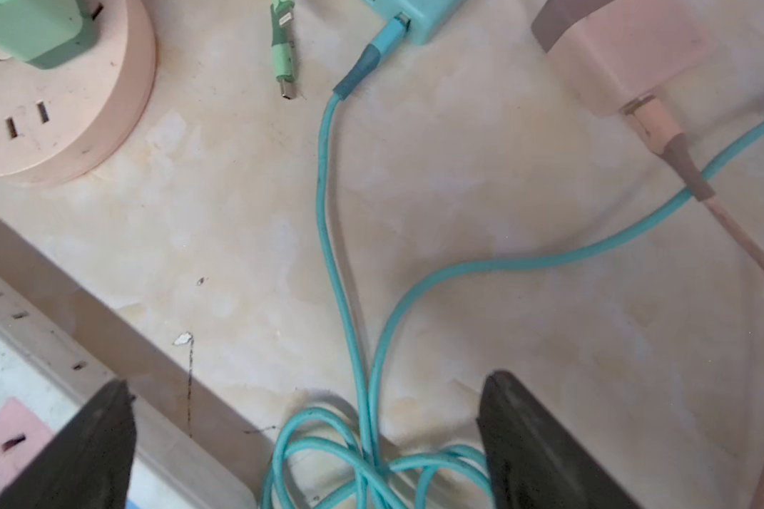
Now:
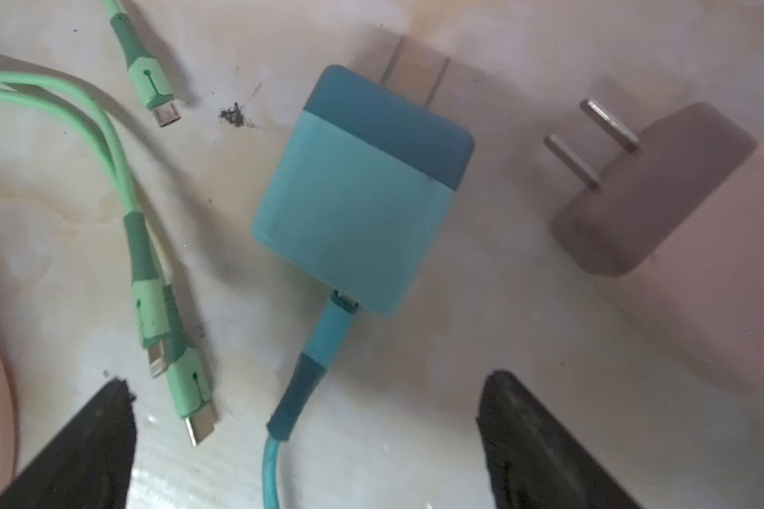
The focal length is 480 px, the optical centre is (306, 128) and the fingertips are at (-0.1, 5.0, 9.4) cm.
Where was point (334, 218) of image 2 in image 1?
out of view
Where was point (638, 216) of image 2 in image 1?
[582, 1]
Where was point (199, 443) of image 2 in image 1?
[283, 98]
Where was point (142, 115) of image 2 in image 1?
out of view
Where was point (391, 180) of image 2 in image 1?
out of view
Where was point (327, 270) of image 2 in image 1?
out of view
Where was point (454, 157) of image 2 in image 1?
out of view
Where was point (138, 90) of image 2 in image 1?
out of view
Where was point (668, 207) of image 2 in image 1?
out of view
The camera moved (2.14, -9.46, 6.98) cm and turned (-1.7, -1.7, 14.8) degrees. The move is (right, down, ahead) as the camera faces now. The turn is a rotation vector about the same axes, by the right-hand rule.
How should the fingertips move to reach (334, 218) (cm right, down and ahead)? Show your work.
Match in image 1: out of view, so can't triangulate
Depth: about 11.4 cm
Right of the camera = (x - centre x) * depth / focal length = (334 - 306) * 11.4 / 480 = 0.7 cm
Down from the camera = (y - centre y) * depth / focal length = (218 - 128) * 11.4 / 480 = 2.1 cm
Offset = (right, down, depth) - fingertips = (0.7, 2.1, 11.4) - (-0.1, 5.0, 9.4) = (0.8, -2.9, 2.0) cm
If I closed now, would that point be between the fingertips? no
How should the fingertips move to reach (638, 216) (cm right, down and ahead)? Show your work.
Match in image 1: (582, 1)
Lens distortion: small
With the camera's turn undone = (582, 1) rotated by (1.7, 1.7, -14.8) degrees = (559, -87)
Parallax in y = -87 - 216 = -303 px
Pixels from centre = -87 - 128 = -215 px
Depth = (focal length * move down - pixels from centre * move ahead) / parallax = (480 * (-9.46) - (-215) * 6.98) / (-303) = (-4540.8 - (-1500.7)) / (-303) = -3040.1 / (-303) = 10.0 cm
Right of the camera: about 7.0 cm
Down from the camera: about 1.7 cm
Offset = (right, down, depth) - fingertips = (7.0, 1.7, 10.0) - (-0.1, 5.0, 9.4) = (7.1, -3.3, 0.6) cm
If I closed now, would that point be between the fingertips? no
